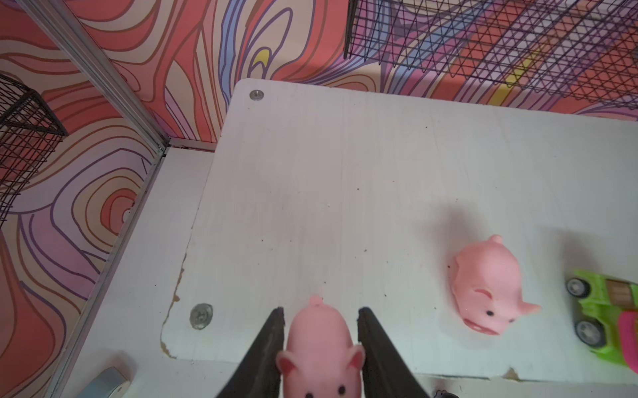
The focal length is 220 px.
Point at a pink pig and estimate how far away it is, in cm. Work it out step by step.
Pixel: (486, 288)
Edge pixels: (457, 303), (519, 271)
Size in the image = √((519 - 457)² + (303 - 271)²) = 70 px
True size ≈ 3.6 cm
Depth = focal length × true size / size in the image = 220 × 3.6 / 70 = 11.3 cm
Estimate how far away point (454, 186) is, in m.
0.170
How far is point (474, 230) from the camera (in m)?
0.156
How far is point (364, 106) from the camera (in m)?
0.196
